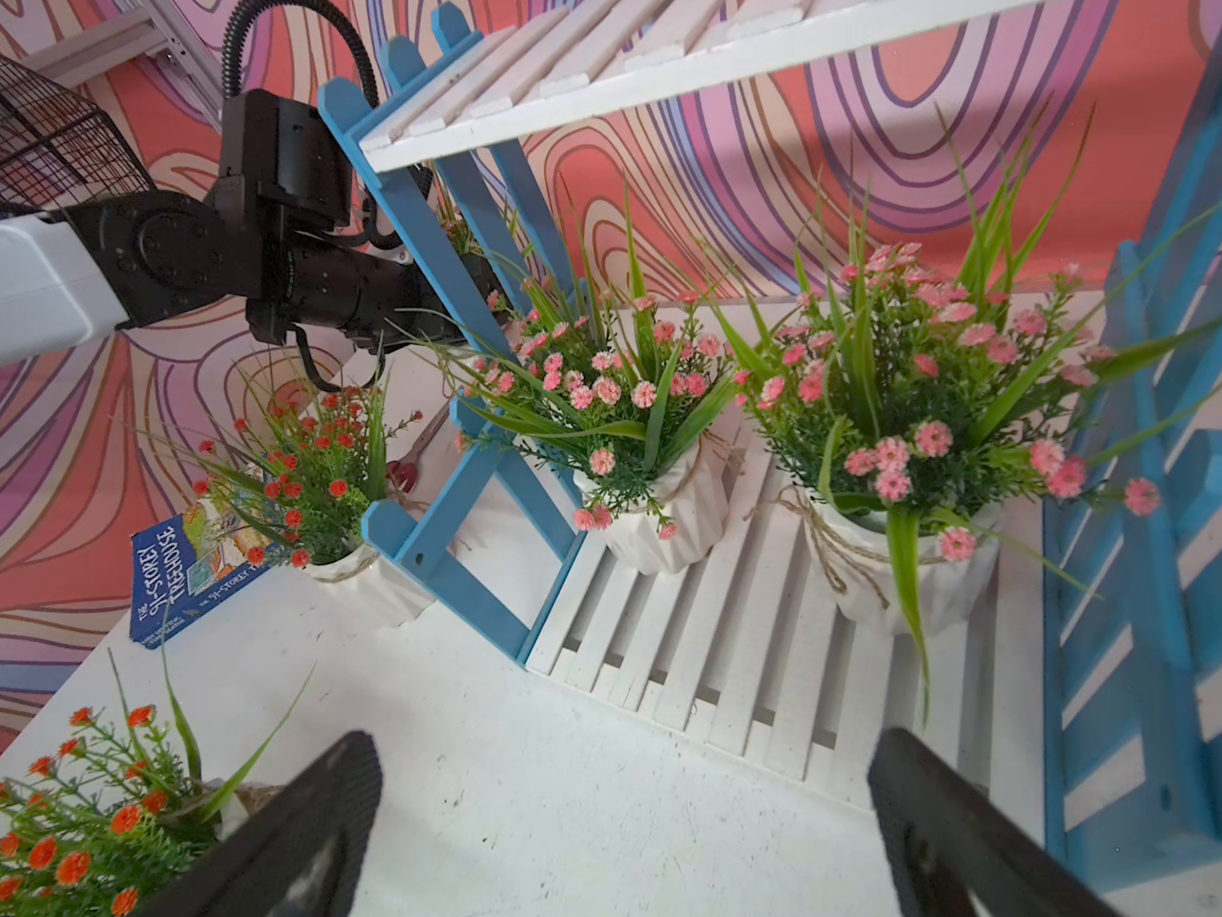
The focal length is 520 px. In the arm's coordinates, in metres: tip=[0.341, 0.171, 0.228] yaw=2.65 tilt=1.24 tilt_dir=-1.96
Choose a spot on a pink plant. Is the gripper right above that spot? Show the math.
Pink plant: pixel (935, 438)
Spot straight below the gripper: (770, 905)
Error right in the image ~ 0.091 m
Error up in the image ~ 0.097 m
Image right, in the arm's axes = (cos(yaw), sin(yaw)) = (cos(2.65), sin(2.65)) = (-0.882, 0.472)
Image up, in the arm's axes = (-sin(yaw), cos(yaw)) = (-0.472, -0.882)
Move = error right * image right + error up * image up = 0.091 * (-0.882, 0.472) + 0.097 * (-0.472, -0.882) = (-0.126, -0.043) m
Target = tip + move = (0.341, 0.171) + (-0.126, -0.043) = (0.215, 0.128) m
Length of the move = sqrt((-0.126)**2 + (-0.043)**2) = 0.133 m
Lined up (within 0.02 m)? 0.133 >= 0.02, so no
